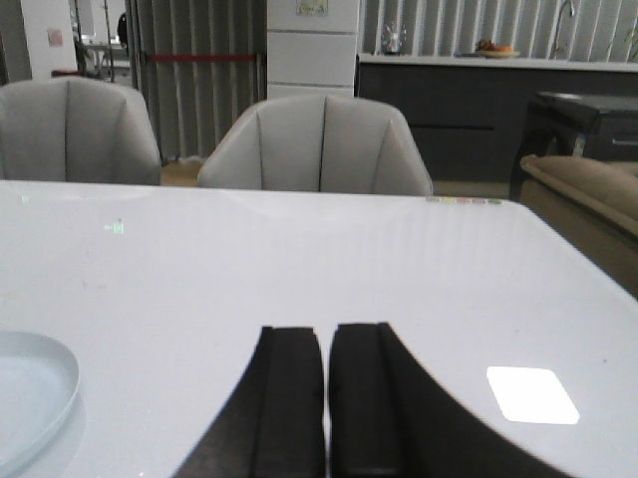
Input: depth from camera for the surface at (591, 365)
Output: 0.449 meters.
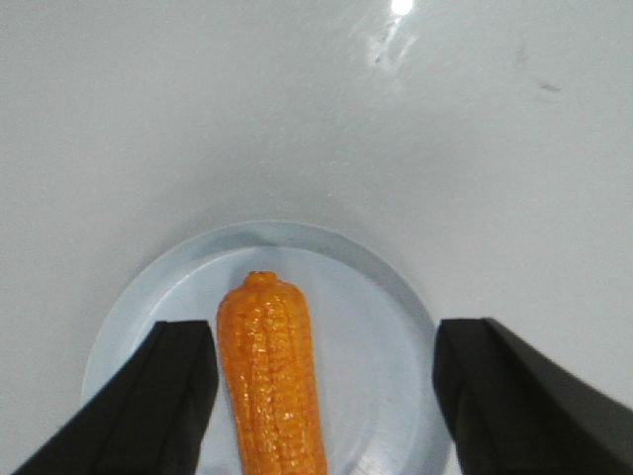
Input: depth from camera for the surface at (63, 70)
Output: 0.265 meters.
